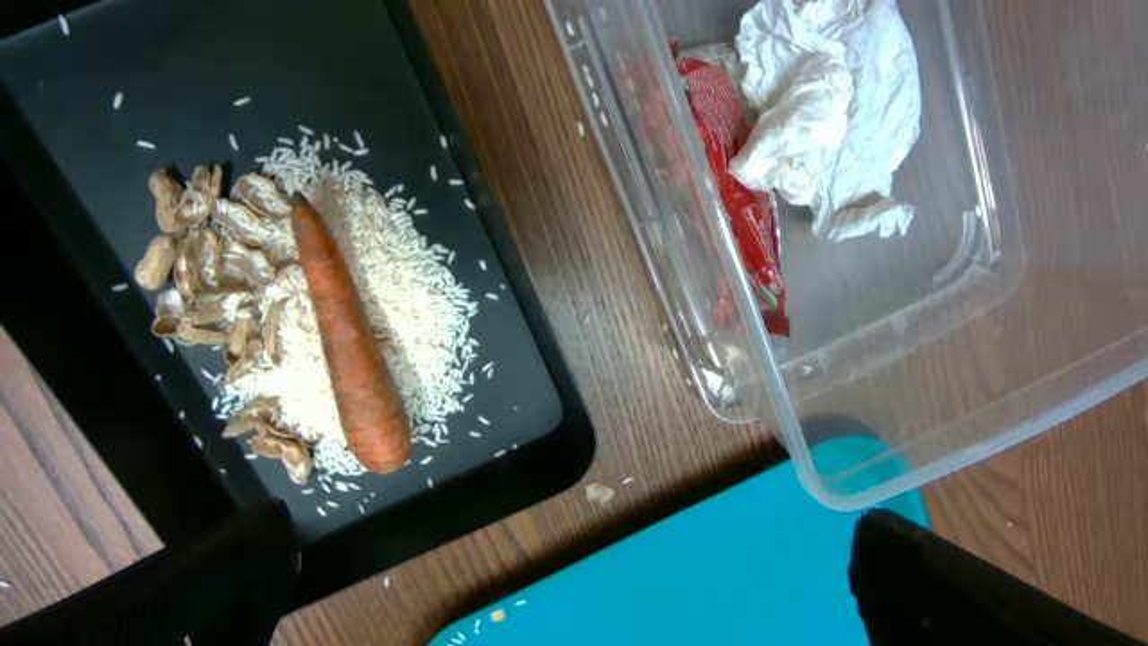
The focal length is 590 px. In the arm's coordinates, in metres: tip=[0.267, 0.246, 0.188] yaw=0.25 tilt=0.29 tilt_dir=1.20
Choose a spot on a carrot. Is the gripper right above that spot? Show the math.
Carrot: pixel (372, 415)
Going straight down, the gripper lands at: (507, 307)
Offset right in the image ≈ -0.061 m
Offset up in the image ≈ -0.042 m
Image right, in the arm's axes = (cos(yaw), sin(yaw)) = (cos(0.25), sin(0.25)) = (0.969, 0.247)
Image up, in the arm's axes = (-sin(yaw), cos(yaw)) = (-0.247, 0.969)
Move = offset right * image right + offset up * image up = -0.061 * (0.969, 0.247) + (-0.042) * (-0.247, 0.969) = (-0.049, -0.056) m
Target = tip + move = (0.267, 0.246) + (-0.049, -0.056) = (0.218, 0.190) m
Distance to move = sqrt((-0.049)^2 + (-0.056)^2) = 0.074 m
Lined up (within 0.02 m)? 0.074 >= 0.02, so no
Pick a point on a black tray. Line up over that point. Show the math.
Black tray: pixel (176, 52)
Going straight down, the gripper lands at: (507, 307)
Offset right in the image ≈ -0.133 m
Offset up in the image ≈ 0.108 m
Image right, in the arm's axes = (cos(yaw), sin(yaw)) = (cos(0.25), sin(0.25)) = (0.969, 0.247)
Image up, in the arm's axes = (-sin(yaw), cos(yaw)) = (-0.247, 0.969)
Move = offset right * image right + offset up * image up = -0.133 * (0.969, 0.247) + 0.108 * (-0.247, 0.969) = (-0.156, 0.072) m
Target = tip + move = (0.267, 0.246) + (-0.156, 0.072) = (0.111, 0.318) m
Distance to move = sqrt((-0.156)^2 + 0.072^2) = 0.172 m
Already lined up (within 0.02 m)? 0.172 >= 0.02, so no
